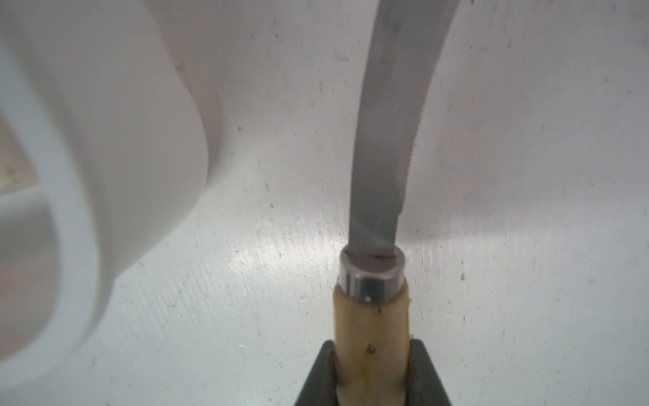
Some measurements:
Question: What's the camera's distance to the spot at column 214, row 135 in centimeters?
Answer: ~12.2 cm

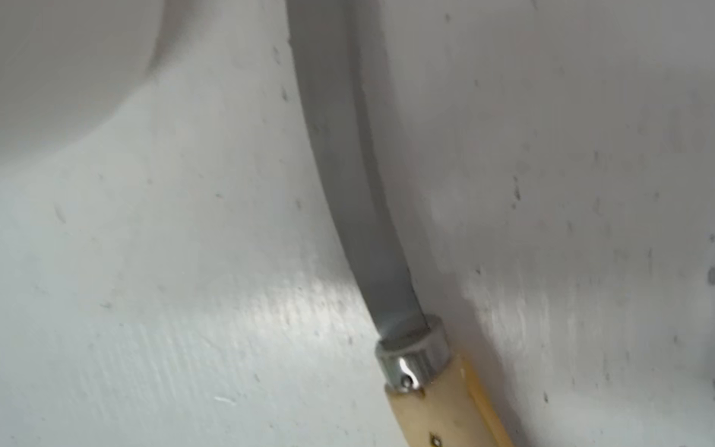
Question: What's the camera's distance to the spot at column 441, row 218 in centimeters?
Answer: ~11.4 cm

